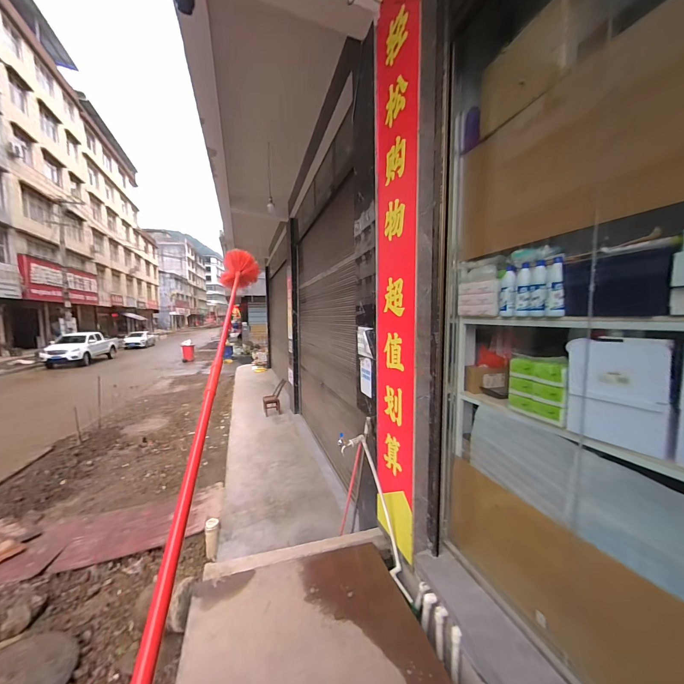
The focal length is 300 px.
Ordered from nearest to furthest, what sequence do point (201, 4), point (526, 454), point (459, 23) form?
1. point (526, 454)
2. point (459, 23)
3. point (201, 4)

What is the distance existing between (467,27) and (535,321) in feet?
4.786

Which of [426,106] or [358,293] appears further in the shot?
[358,293]

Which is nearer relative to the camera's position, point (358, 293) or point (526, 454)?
point (526, 454)

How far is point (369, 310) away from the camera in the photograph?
216.8cm

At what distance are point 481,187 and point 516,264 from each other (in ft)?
2.033

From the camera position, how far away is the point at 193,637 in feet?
4.372

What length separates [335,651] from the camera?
4.331 ft

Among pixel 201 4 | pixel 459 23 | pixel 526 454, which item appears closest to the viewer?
pixel 526 454

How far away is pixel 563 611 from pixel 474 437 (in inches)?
30.04

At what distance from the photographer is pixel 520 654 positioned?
1145mm

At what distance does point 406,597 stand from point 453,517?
52.9 cm

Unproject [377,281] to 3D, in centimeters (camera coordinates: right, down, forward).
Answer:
(24.1, -40.9, 201.7)

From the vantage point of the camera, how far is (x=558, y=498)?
1154 millimetres

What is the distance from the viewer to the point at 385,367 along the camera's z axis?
193.7 cm

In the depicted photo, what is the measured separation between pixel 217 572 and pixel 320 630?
0.690m

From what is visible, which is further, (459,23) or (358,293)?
(358,293)

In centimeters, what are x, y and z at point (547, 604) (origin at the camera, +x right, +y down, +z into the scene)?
(91.7, 116.9, 132.2)

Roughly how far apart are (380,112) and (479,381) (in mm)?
1767

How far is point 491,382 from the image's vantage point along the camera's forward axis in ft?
5.283

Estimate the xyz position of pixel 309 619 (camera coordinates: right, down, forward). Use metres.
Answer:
(-0.157, 1.360, 1.455)

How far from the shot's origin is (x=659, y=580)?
2.827ft

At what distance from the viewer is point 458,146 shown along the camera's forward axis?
1669 mm
